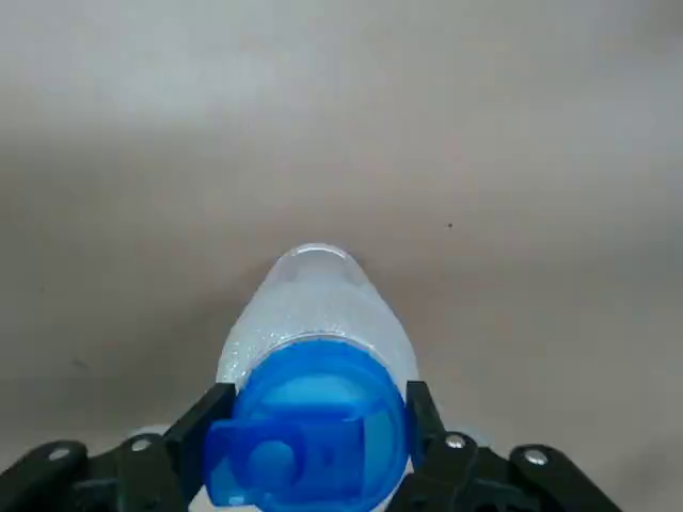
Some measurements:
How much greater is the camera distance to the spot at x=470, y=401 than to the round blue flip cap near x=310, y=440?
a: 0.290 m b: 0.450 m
a
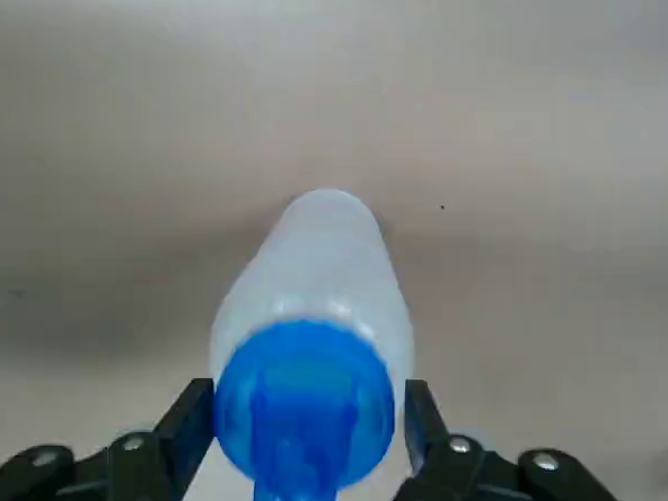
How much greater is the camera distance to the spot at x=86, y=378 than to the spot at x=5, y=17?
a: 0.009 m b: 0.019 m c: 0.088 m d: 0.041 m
c
